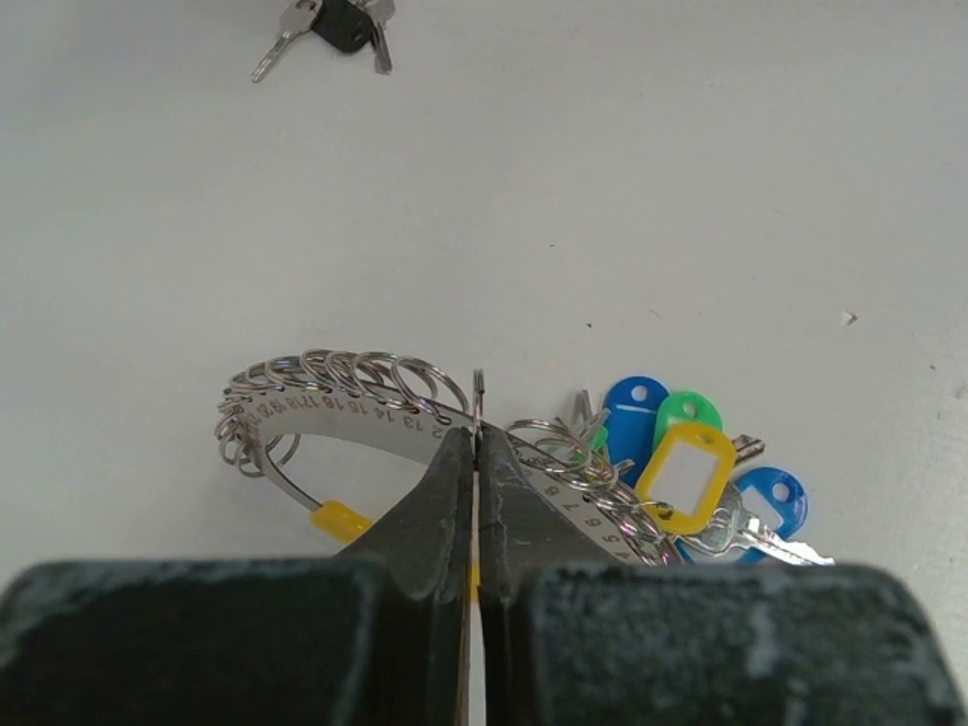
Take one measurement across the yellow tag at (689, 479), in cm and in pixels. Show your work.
Real size ~ 2.3 cm
Endpoints: (650, 460), (721, 495)
Size in the image = sqrt((721 - 650)**2 + (495 - 460)**2) = 79 px
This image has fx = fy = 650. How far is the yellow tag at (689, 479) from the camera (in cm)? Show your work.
Distance from the camera = focal length * real size / size in the image = 650 * 2.3 / 79 = 18.9 cm
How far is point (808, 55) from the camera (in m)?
0.250
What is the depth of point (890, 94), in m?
0.236
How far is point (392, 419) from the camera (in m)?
0.153
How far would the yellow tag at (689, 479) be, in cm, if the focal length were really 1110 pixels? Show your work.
Distance from the camera = focal length * real size / size in the image = 1110 * 2.3 / 79 = 32.3 cm
